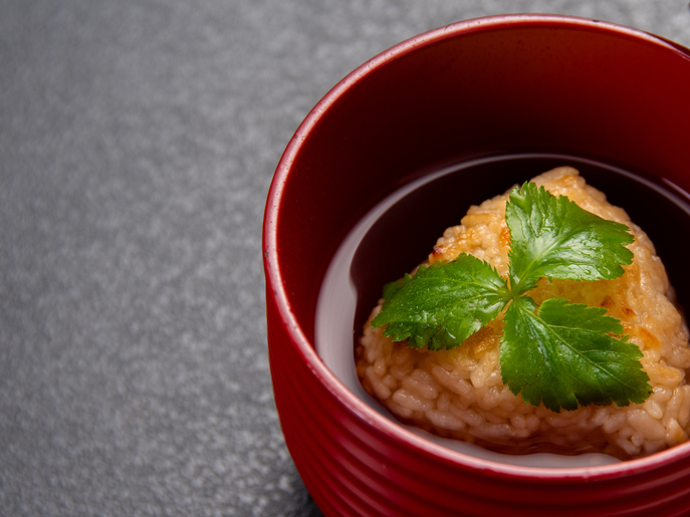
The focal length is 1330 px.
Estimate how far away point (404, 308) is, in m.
0.290
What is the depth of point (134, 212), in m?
0.397
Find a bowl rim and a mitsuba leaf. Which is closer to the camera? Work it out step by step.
Bowl rim: pixel (483, 463), depth ≈ 25.0 cm
Mitsuba leaf: pixel (531, 332), depth ≈ 28.3 cm
Comparison: 25.0 < 28.3
Closer: bowl rim
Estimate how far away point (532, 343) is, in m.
0.282
